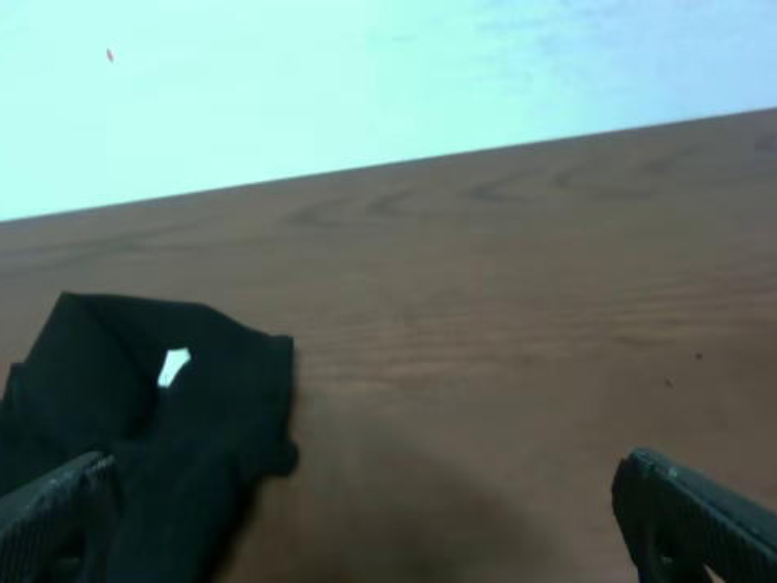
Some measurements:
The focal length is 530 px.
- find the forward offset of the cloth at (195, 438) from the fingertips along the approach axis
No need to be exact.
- 17 centimetres
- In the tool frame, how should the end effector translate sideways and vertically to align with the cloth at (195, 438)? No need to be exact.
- left: 10 centimetres / down: 14 centimetres
